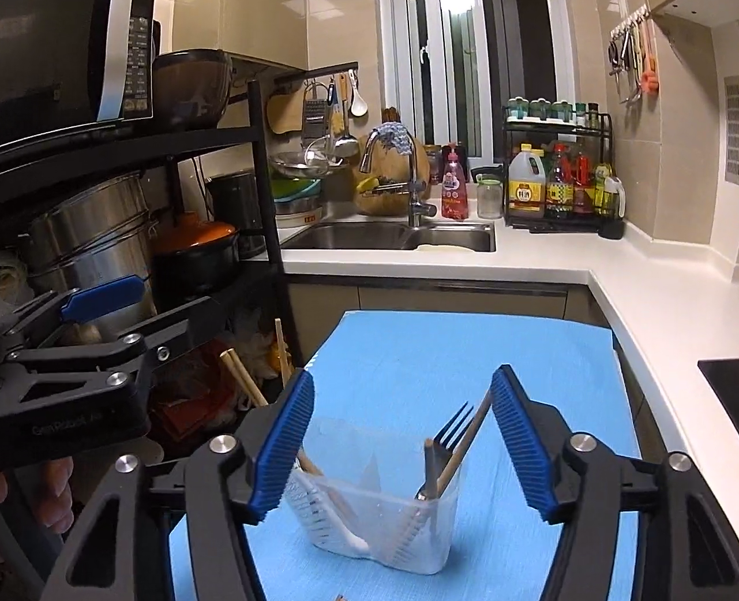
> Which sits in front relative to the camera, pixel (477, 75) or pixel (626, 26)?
pixel (626, 26)
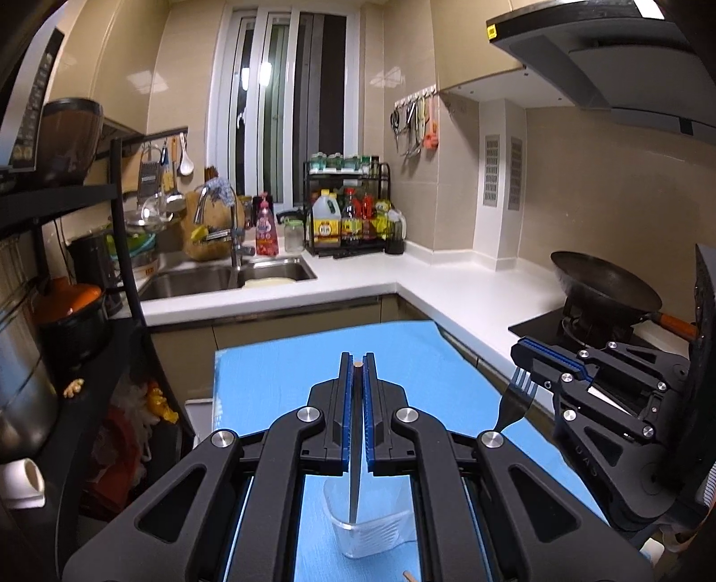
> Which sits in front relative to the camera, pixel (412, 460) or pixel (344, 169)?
pixel (412, 460)
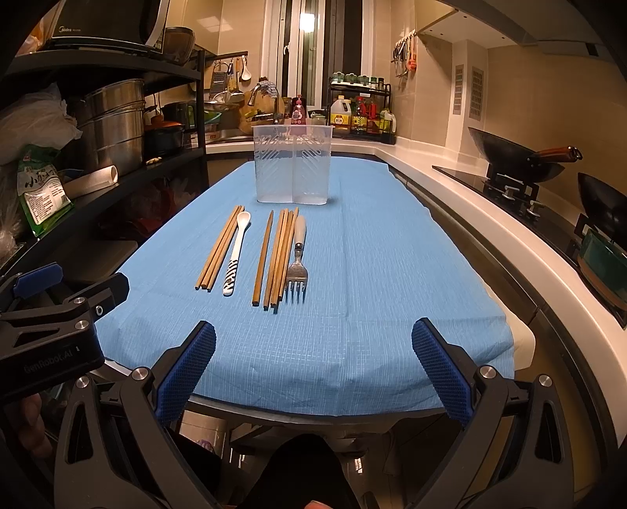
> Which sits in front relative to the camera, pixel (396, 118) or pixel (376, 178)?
pixel (376, 178)
